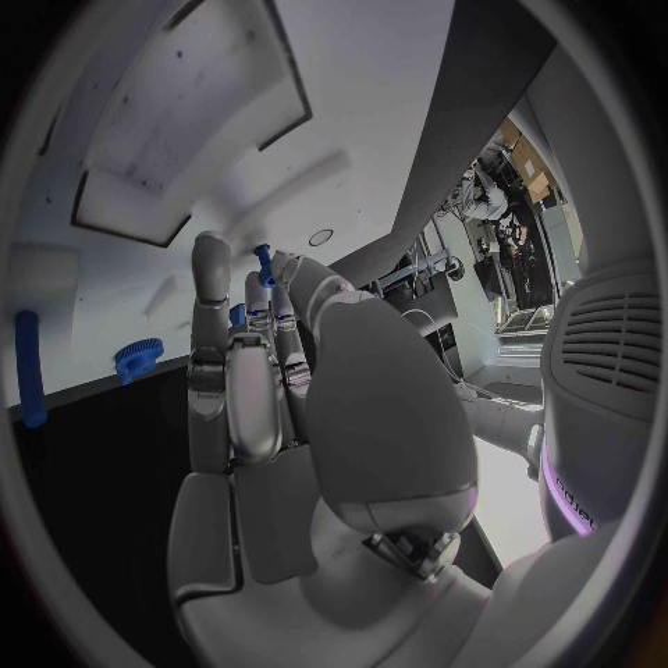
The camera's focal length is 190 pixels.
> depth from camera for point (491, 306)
254.3 cm.
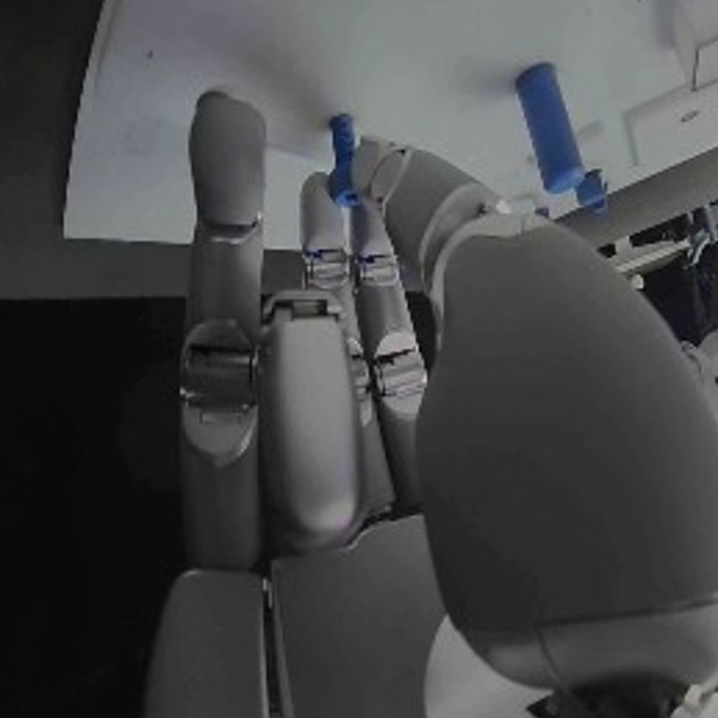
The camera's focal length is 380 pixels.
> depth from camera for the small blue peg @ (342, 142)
11.4 cm.
